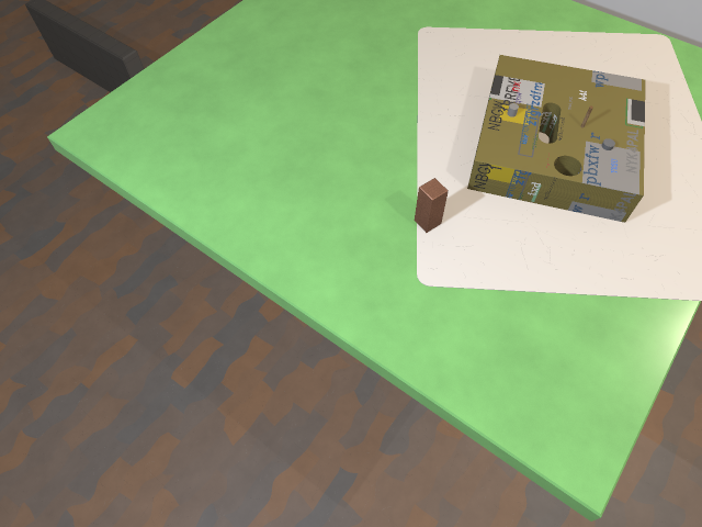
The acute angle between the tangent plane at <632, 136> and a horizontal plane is 0 degrees.
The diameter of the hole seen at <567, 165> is 1.3 inches.
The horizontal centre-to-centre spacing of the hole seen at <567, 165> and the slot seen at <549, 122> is 2.9 inches.
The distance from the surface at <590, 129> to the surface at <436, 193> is 9.1 inches.
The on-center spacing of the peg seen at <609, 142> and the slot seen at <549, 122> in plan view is 2.9 inches.
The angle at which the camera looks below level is 58 degrees.
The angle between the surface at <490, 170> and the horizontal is 89 degrees.
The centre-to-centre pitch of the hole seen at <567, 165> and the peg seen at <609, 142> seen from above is 2.4 inches.
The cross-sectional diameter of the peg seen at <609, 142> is 0.5 inches.
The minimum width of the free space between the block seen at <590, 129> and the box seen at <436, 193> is 2.5 inches.
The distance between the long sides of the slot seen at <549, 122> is 0.9 inches.
